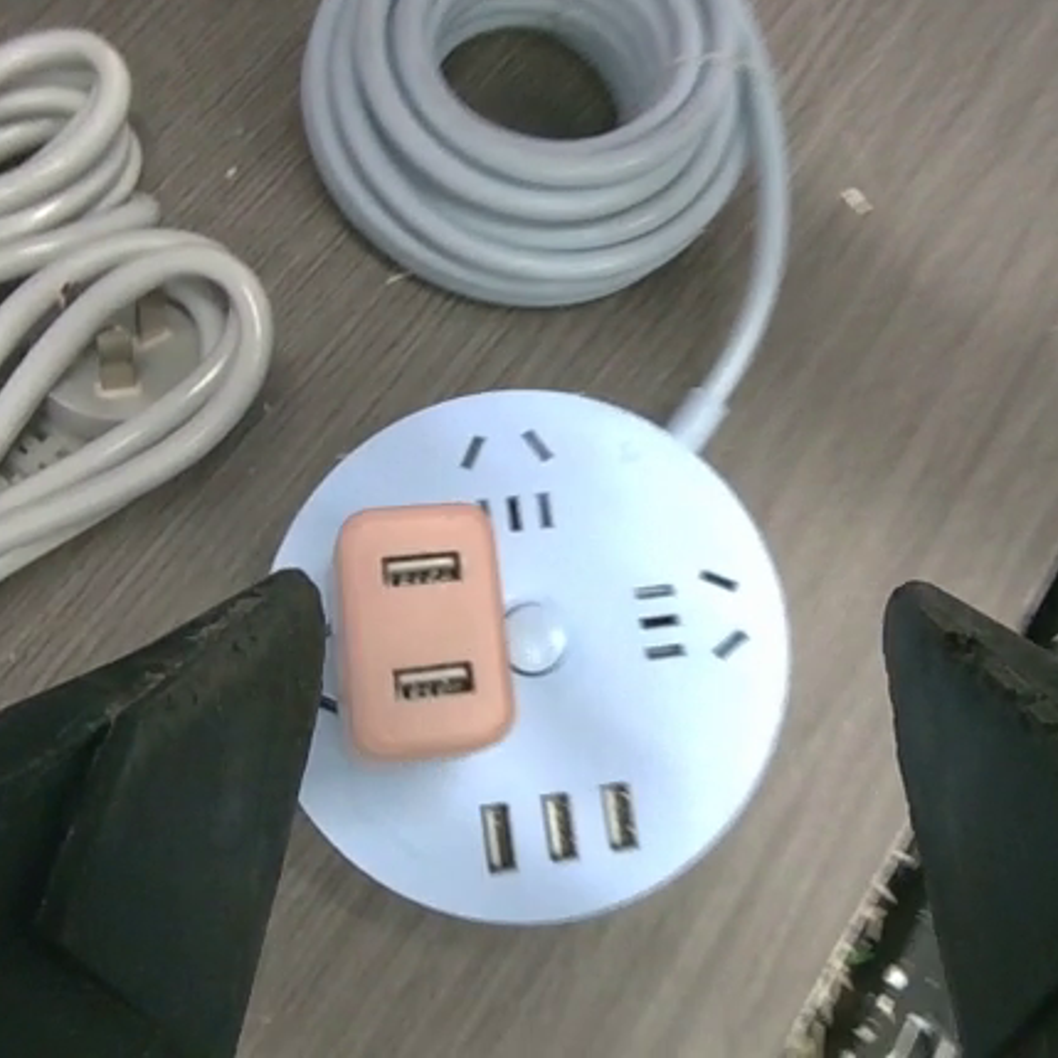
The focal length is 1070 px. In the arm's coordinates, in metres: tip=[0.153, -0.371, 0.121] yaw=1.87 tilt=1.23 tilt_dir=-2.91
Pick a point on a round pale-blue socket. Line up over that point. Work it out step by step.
Round pale-blue socket: at (681, 736)
Spot straight below the gripper: (544, 680)
Gap right in the image: about 0.028 m
Gap up in the image: about -0.010 m
Image right, in the arm's axes = (cos(yaw), sin(yaw)) = (cos(1.87), sin(1.87)) = (-0.295, 0.956)
Image up, in the arm's axes = (-sin(yaw), cos(yaw)) = (-0.956, -0.295)
Move = gap right * image right + gap up * image up = 0.028 * (-0.295, 0.956) + (-0.010) * (-0.956, -0.295) = (0.001, 0.030) m
Goal = tip + move = (0.153, -0.371) + (0.001, 0.030) = (0.154, -0.341) m
Distance to move = sqrt(0.001^2 + 0.030^2) = 0.030 m
Lined up before the move (within 0.02 m)? 0.030 >= 0.02, so no
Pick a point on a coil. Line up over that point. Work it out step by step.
Coil: at (538, 97)
Spot straight below the gripper: (544, 680)
Gap right in the image: about -0.003 m
Gap up in the image: about 0.158 m
Image right, in the arm's axes = (cos(yaw), sin(yaw)) = (cos(1.87), sin(1.87)) = (-0.295, 0.956)
Image up, in the arm's axes = (-sin(yaw), cos(yaw)) = (-0.956, -0.295)
Move = gap right * image right + gap up * image up = -0.003 * (-0.295, 0.956) + 0.158 * (-0.956, -0.295) = (-0.150, -0.049) m
Goal = tip + move = (0.153, -0.371) + (-0.150, -0.049) = (0.003, -0.420) m
Distance to move = sqrt((-0.150)^2 + (-0.049)^2) = 0.158 m
Lined up before the move (within 0.02 m)? 0.158 >= 0.02, so no
